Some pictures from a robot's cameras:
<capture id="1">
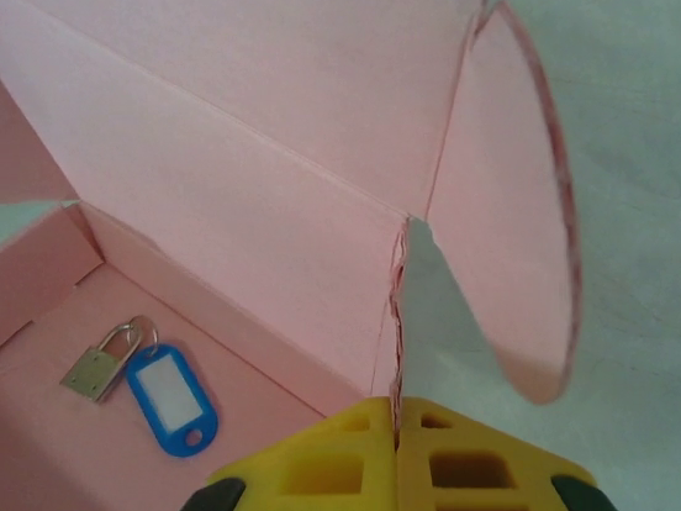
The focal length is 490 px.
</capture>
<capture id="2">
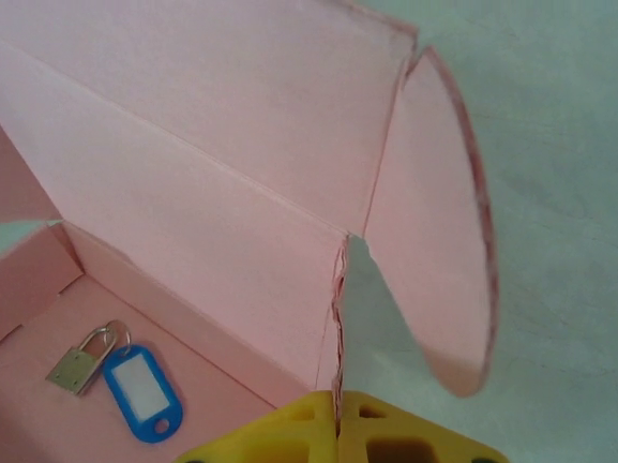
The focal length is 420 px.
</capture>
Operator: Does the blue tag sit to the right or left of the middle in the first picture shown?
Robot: left
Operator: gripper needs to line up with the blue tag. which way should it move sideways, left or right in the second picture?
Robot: left
